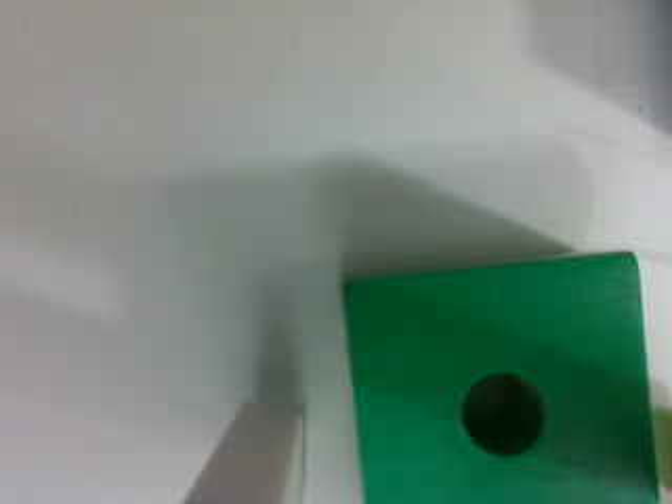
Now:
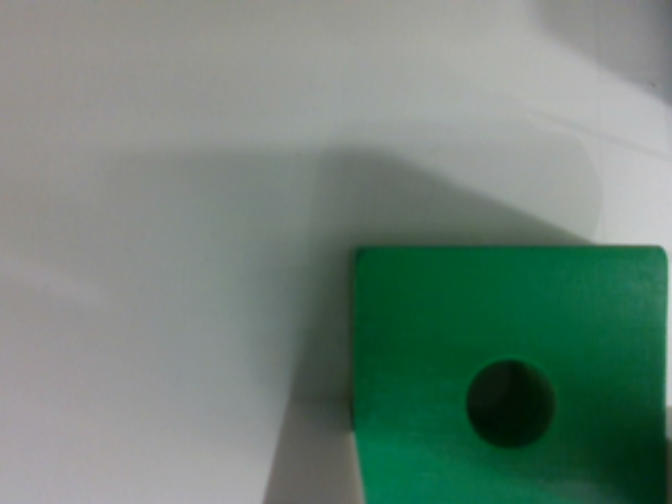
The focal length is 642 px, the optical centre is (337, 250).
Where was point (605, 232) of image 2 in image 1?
[597, 236]
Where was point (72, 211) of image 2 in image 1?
[85, 231]
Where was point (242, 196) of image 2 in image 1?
[247, 212]
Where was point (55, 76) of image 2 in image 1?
[65, 104]
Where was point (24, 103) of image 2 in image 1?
[36, 131]
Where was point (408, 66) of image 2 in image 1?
[402, 83]
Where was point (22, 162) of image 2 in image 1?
[35, 187]
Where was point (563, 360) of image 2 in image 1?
[558, 361]
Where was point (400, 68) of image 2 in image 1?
[394, 85]
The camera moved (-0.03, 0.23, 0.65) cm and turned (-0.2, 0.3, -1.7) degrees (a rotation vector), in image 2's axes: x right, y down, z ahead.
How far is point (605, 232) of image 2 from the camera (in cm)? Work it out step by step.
In image 1: (597, 236)
Lens distortion: small
With the camera's turn undone = (597, 236) rotated by (0.2, -0.3, 1.7) degrees = (593, 241)
Parallax in x = 593 − 605 = -12 px
Pixels from centre = 593 − 337 = 256 px
Depth = (focal length × move right − pixels from centre × move ahead) ÷ parallax = (642 × (-0.03) − 256 × 0.65) ÷ (-12) = (-19.26 − 166.4) ÷ (-12) = -185.66 ÷ (-12) = 15.5 cm
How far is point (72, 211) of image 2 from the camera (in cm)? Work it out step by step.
In image 1: (85, 231)
Lens distortion: small
With the camera's turn undone = (85, 231) rotated by (0.2, -0.3, 1.7) degrees = (82, 221)
Parallax in x = 82 − 72 = 10 px
Pixels from centre = 82 − 337 = -255 px
Depth = (focal length × move right − pixels from centre × move ahead) ÷ parallax = (642 × (-0.03) − (-255) × 0.65) ÷ 10 = (-19.26 − (-165.75)) ÷ 10 = 146.49 ÷ 10 = 14.6 cm
